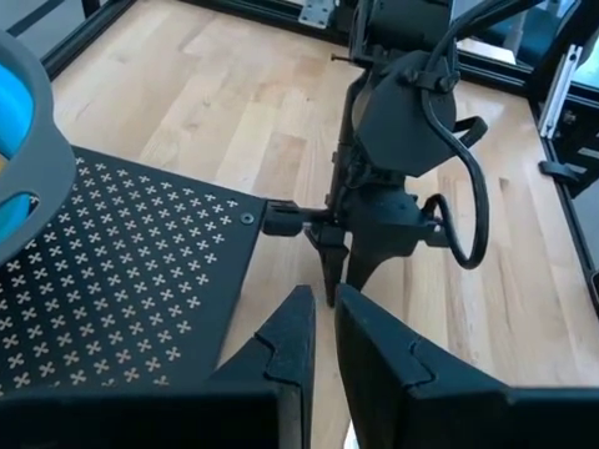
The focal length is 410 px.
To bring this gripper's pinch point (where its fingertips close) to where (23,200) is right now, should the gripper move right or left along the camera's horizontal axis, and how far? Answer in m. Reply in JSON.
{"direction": "left", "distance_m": 0.120}

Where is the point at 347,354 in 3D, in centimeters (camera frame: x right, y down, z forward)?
(1.0, 2.9, 8.9)

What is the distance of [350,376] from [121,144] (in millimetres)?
471

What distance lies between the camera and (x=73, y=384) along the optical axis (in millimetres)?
191

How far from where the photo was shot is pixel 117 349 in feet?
0.673

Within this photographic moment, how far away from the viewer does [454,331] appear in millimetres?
417

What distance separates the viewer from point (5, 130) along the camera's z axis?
0.229 meters

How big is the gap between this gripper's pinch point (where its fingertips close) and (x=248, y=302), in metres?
0.289

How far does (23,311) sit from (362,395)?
20.5cm

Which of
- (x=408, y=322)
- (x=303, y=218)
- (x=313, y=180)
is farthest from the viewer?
(x=313, y=180)

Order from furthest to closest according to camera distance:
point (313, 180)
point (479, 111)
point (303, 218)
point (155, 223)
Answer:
point (479, 111) > point (313, 180) > point (303, 218) > point (155, 223)

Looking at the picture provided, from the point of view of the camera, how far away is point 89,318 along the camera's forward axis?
0.696 ft

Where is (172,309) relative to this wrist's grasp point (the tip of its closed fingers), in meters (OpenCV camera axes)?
(-0.078, 0.028, 0.115)

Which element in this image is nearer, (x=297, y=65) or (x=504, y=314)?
(x=504, y=314)

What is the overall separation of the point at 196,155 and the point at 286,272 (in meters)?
0.192

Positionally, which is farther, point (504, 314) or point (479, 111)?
point (479, 111)

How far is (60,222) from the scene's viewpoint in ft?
0.802

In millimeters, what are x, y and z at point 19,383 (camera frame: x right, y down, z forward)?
(-134, 76, 186)

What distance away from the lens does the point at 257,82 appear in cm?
61.3

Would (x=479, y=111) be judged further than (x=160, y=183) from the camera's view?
Yes

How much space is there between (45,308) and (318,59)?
1.989 ft

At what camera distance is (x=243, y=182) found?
1.583ft

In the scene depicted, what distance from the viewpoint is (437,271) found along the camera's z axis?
460 millimetres

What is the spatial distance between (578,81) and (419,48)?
66.3 centimetres

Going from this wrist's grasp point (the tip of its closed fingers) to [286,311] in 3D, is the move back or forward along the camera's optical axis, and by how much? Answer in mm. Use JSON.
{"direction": "back", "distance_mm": 22}

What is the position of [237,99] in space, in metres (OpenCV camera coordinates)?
(-0.089, -0.180, 0.579)

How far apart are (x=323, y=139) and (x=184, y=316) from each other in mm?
391
